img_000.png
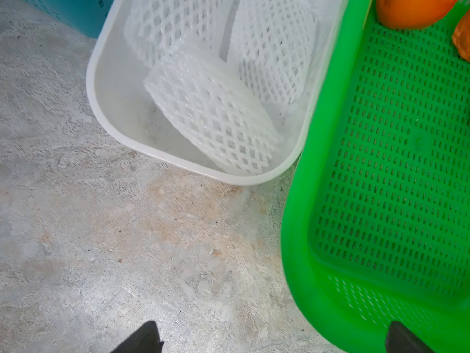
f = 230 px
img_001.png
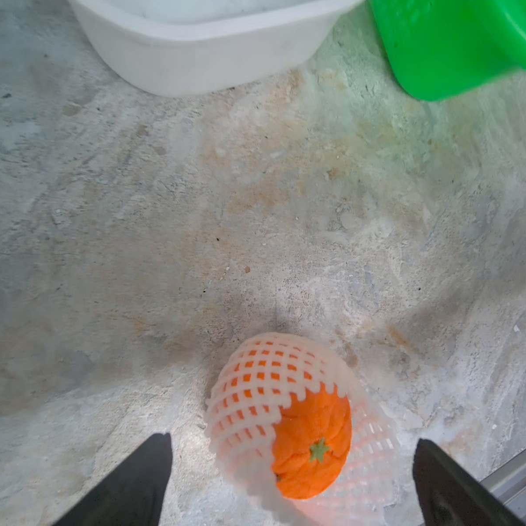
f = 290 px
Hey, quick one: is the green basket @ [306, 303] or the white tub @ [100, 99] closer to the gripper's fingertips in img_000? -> green basket
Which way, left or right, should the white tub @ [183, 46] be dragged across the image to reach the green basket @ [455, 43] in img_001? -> right
